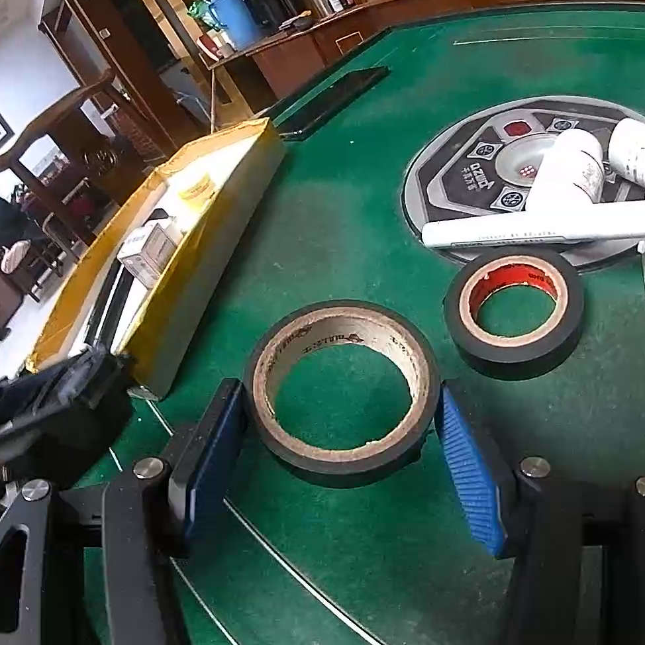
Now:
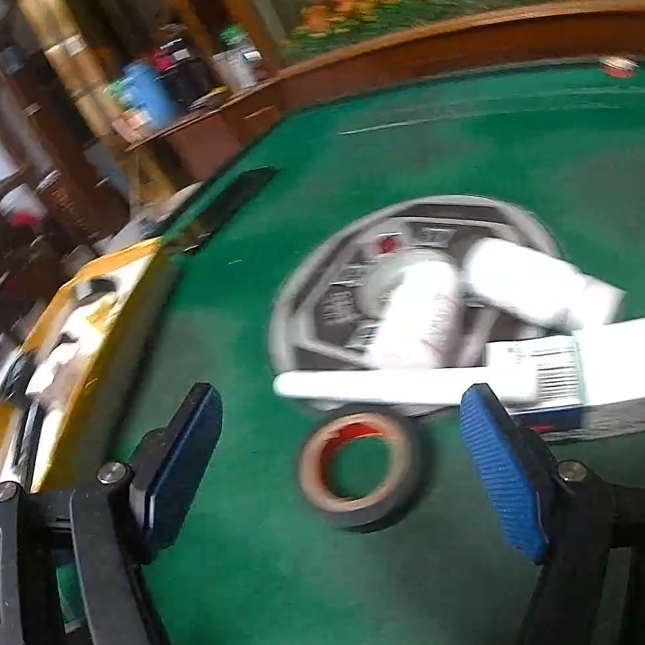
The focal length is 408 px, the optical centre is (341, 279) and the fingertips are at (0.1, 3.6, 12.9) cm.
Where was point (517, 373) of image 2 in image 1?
out of view
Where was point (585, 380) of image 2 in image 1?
out of view
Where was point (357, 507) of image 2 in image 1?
[518, 343]
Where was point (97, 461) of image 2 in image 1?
[194, 324]
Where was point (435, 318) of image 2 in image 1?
[585, 171]
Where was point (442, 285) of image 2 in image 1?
[588, 146]
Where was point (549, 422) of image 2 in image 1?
out of view
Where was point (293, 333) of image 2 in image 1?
[430, 196]
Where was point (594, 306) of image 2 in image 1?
out of view
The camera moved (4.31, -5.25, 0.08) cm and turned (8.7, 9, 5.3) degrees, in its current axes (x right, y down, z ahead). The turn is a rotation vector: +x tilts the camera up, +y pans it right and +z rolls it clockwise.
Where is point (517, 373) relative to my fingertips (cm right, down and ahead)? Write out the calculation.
Same point in image 1: out of view, so can't triangulate
Estimated depth: about 14.5 cm
Right of the camera: about 6.8 cm
Down from the camera: about 3.6 cm
Offset = (right, down, depth) - fingertips = (6.8, 3.6, 14.5) - (0.1, 3.6, 12.9) = (6.7, 0.0, 1.6) cm
Between the fingers? no
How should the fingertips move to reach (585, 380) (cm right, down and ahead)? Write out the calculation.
Same point in image 1: out of view, so can't triangulate
Estimated depth: about 12.9 cm
Right of the camera: about 9.1 cm
Down from the camera: about 3.7 cm
Offset = (right, down, depth) - fingertips = (9.1, 3.7, 12.9) - (0.1, 3.6, 12.9) = (9.0, 0.1, 0.0) cm
Between the fingers? no
